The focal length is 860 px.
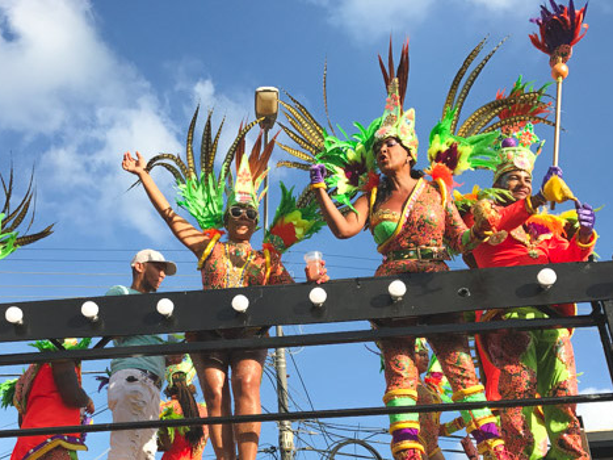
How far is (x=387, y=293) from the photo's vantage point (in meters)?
2.97

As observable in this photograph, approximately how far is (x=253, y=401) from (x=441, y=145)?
1772 millimetres

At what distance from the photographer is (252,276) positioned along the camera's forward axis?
174 inches

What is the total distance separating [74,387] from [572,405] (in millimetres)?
2285

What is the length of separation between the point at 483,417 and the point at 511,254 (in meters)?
0.92

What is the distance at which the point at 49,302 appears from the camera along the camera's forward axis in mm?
2954

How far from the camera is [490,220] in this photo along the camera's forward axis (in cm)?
388

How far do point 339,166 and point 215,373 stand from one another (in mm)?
1287

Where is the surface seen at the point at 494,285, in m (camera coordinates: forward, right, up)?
(2.95, 0.63, -0.19)

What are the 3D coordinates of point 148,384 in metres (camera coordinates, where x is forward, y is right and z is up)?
(4.11, -0.76, -0.75)

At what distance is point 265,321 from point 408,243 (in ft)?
4.08

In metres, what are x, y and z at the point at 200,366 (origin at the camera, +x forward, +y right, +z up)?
(4.07, -0.51, -0.65)

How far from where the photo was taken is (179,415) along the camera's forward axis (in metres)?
5.42

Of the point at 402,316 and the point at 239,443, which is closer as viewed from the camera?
the point at 402,316

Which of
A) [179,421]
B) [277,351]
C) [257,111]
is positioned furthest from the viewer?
[277,351]

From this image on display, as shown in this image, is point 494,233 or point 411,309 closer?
point 411,309

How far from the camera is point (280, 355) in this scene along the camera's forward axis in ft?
32.1

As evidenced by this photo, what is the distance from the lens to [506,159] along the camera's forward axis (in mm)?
4811

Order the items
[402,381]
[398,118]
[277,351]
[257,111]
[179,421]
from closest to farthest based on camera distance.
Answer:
[179,421], [402,381], [398,118], [257,111], [277,351]

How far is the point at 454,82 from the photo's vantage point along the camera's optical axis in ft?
16.2

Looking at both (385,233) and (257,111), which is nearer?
(385,233)

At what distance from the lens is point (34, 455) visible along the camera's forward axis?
12.5 ft

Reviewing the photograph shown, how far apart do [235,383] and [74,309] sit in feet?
3.82
